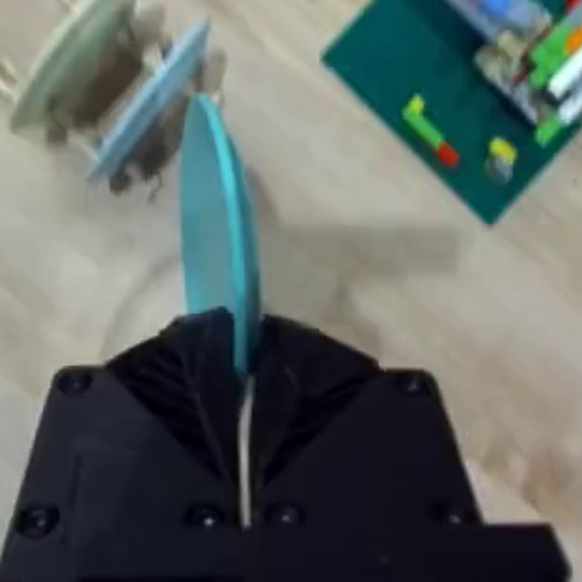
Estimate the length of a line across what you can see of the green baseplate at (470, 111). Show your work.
Real span ≈ 16.0 cm
Edges: (361, 11), (537, 173)
Span in the image = √((537 - 361)² + (173 - 11)²) = 239 px
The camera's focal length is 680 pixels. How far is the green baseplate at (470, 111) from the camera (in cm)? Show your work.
Depth = focal length × real span / span in the image = 680 × 16.0 / 239 = 45.5 cm
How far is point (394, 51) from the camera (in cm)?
45.3
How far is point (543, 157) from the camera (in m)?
0.460
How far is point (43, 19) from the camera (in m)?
0.445
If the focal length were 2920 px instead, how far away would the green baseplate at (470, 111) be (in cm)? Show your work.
Depth = focal length × real span / span in the image = 2920 × 16.0 / 239 = 195.5 cm
